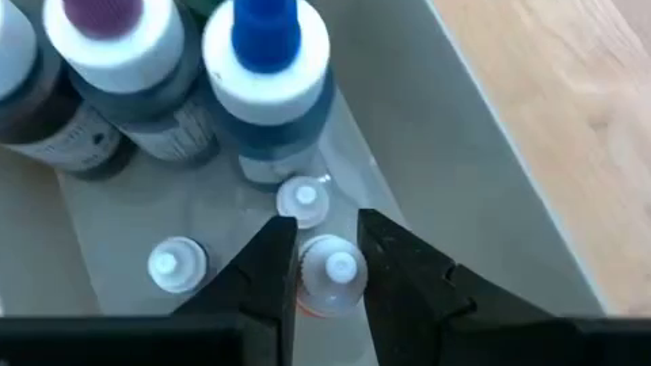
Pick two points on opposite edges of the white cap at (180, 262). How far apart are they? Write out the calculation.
Real size ≈ 1.8 cm
Opposite edges: (158, 285), (199, 244)
Apparent size = √((199 - 158)² + (285 - 244)²) = 58 px
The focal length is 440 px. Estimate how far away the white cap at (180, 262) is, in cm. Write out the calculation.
Distance = focal length × real size / apparent size = 440 × 1.8 / 58 = 13.7 cm
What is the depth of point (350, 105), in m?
0.188
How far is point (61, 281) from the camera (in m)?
0.150
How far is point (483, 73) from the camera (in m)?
0.201
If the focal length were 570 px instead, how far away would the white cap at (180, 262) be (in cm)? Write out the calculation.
Distance = focal length × real size / apparent size = 570 × 1.8 / 58 = 17.7 cm
